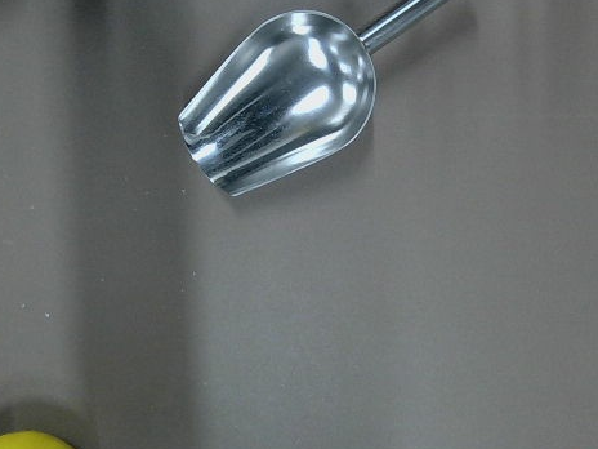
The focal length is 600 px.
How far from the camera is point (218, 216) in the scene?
44.5cm

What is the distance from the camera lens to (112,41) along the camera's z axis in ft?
1.40

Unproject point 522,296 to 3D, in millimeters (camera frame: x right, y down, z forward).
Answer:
(167, 53, 451)

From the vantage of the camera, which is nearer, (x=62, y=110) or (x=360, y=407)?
(x=62, y=110)

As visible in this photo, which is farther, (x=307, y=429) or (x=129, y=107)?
(x=307, y=429)

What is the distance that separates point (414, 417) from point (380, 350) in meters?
0.06

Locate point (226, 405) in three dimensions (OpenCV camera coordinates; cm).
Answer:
(-5.6, 14.0, 46.7)

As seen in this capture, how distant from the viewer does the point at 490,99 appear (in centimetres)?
42.9

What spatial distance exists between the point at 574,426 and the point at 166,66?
410mm

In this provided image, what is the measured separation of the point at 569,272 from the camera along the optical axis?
0.45 m

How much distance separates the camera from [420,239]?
446 millimetres

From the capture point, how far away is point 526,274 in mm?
449

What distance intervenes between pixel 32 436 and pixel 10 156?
0.21 metres

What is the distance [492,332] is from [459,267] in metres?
0.06

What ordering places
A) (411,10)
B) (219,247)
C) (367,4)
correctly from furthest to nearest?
1. (219,247)
2. (367,4)
3. (411,10)

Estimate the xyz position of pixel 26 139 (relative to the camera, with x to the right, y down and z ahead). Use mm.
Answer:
(-202, -63, 438)

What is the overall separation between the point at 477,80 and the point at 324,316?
20.7cm

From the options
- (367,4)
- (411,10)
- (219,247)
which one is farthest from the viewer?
(219,247)

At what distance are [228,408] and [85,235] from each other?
172 mm

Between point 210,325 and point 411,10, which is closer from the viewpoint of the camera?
point 411,10

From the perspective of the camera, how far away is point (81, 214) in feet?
1.46

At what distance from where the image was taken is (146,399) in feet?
1.53

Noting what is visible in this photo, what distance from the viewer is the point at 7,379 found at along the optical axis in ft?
1.53
